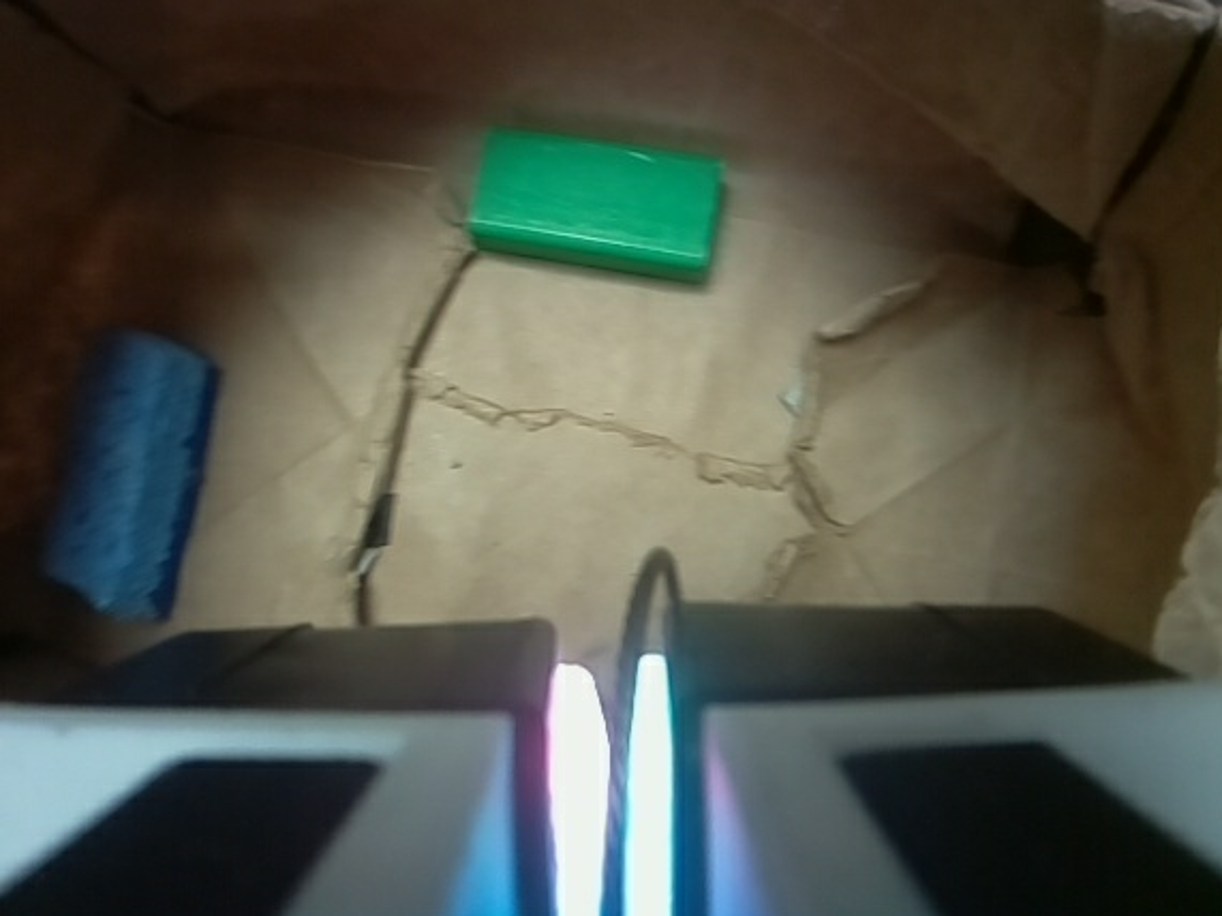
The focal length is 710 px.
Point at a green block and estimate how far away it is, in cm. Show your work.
Pixel: (566, 200)
Opposite edges: (478, 187), (716, 221)
Apparent span = sqrt((716 - 478)**2 + (221 - 187)**2) = 240 px
True span ~ 6.0 cm
Depth = focal length * true span / apparent span = 710 * 6.0 / 240 = 17.8 cm
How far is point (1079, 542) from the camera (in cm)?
15.7
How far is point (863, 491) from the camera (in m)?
0.173
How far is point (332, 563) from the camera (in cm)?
18.2
